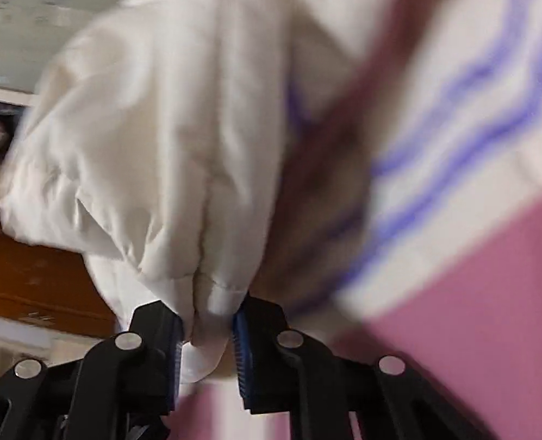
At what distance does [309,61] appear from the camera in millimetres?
109

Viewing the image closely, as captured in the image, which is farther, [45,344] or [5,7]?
[45,344]

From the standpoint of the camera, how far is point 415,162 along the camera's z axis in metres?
0.101

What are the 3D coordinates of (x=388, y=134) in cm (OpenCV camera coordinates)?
(4.3, -3.0, 11.3)

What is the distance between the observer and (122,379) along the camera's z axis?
0.206 feet

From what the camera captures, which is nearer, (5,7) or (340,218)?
(340,218)

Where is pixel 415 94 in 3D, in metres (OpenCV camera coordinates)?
(0.052, -0.042, 0.104)

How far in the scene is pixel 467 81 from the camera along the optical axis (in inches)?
3.31

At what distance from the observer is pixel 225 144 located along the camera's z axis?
0.270 feet

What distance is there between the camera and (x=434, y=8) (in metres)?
0.094

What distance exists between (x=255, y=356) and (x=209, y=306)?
0.024m

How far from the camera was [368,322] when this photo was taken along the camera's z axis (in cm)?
11.0

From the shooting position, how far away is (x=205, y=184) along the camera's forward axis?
82 millimetres

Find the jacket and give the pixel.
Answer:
[159,121]

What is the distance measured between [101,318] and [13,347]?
629 millimetres

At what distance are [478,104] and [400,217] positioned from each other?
4.4cm

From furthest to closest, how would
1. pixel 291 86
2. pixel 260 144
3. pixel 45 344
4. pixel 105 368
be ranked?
pixel 45 344
pixel 291 86
pixel 260 144
pixel 105 368

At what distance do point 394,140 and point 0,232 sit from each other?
8.468ft
